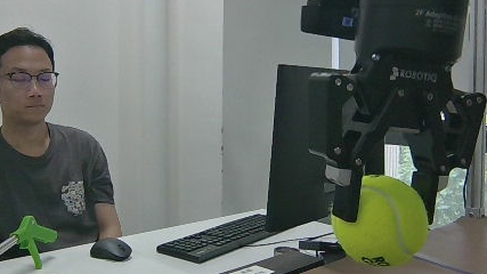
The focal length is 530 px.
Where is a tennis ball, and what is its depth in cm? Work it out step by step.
Position in the image: (388, 232)
Endpoints: (355, 259), (412, 188)
Size in pixels = √((412 − 355)² + (259 − 188)²) = 91 px
True size ≈ 6.4 cm
Distance = focal length × true size ÷ size in pixels = 530 × 6.4 ÷ 91 = 37.3 cm
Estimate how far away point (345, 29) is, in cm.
41.1
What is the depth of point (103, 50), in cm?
267.2
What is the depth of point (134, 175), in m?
2.681
